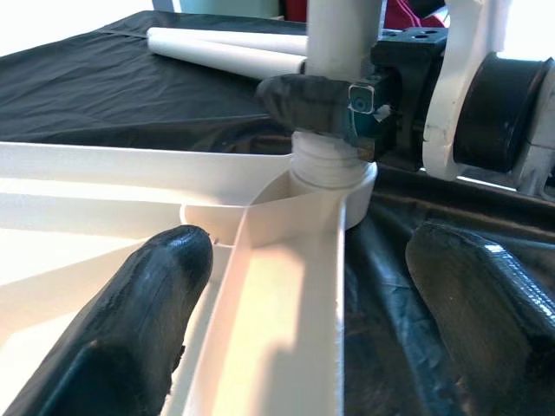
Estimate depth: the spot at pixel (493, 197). Along the camera's viewing axis, the spot at pixel (493, 197) is 25.9 centimetres out.
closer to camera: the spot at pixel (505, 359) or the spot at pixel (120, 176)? Of the two, the spot at pixel (505, 359) and the spot at pixel (120, 176), the one nearest the camera is the spot at pixel (505, 359).
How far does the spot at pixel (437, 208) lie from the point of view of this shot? The camera is separated from the spot at pixel (437, 208) by 26.6 centimetres.
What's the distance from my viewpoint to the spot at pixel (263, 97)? The distance between the lens and the spot at pixel (263, 97) is 19.9 centimetres.
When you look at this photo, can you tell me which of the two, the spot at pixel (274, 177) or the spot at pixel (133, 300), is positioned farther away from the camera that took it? Comparing how far the spot at pixel (274, 177) and the spot at pixel (133, 300) are from the camera, the farther is the spot at pixel (274, 177).
